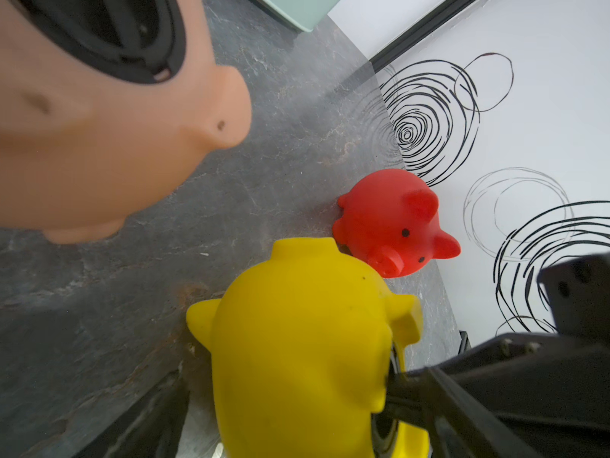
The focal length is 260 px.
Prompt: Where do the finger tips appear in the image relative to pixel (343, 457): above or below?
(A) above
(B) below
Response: (A)

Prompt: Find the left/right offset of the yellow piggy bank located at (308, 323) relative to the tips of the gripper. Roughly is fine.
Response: Right 2 millimeters

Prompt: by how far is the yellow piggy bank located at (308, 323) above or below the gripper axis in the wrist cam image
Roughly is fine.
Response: Up 16 millimeters

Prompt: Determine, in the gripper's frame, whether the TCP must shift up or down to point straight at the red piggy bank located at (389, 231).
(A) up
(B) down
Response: (B)

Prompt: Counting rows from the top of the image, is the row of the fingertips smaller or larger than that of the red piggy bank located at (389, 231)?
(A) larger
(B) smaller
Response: (A)

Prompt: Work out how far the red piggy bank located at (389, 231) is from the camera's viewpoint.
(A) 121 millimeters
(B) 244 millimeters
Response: (B)

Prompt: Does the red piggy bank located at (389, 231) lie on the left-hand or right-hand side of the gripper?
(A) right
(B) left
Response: (A)

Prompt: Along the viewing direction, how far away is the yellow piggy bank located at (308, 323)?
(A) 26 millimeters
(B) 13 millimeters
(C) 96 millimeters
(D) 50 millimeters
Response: (C)

